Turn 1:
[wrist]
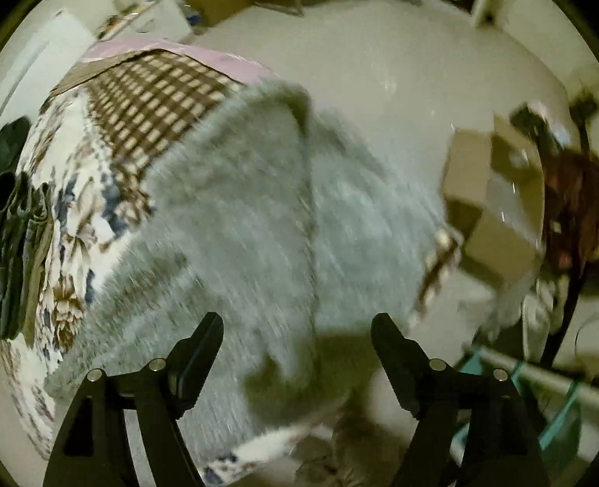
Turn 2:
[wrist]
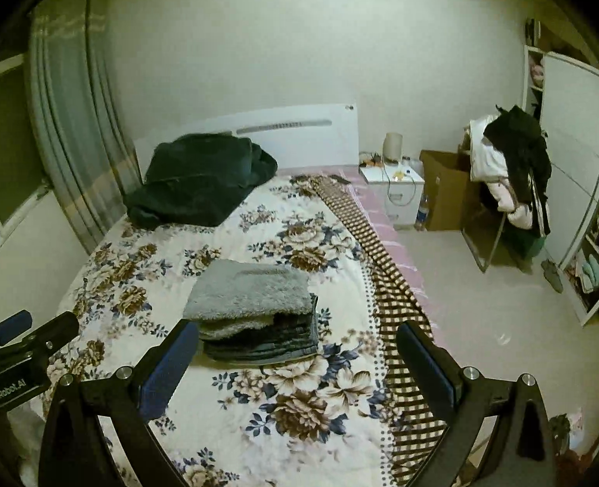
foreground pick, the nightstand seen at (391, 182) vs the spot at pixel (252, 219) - The spot at pixel (252, 219)
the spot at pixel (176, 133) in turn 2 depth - 1376mm
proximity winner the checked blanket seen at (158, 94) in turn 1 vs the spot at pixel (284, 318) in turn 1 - The spot at pixel (284, 318) in turn 1
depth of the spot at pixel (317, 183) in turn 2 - 1300mm
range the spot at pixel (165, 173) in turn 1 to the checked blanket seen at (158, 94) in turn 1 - 164mm
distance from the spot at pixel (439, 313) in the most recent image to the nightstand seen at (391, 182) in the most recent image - 823mm
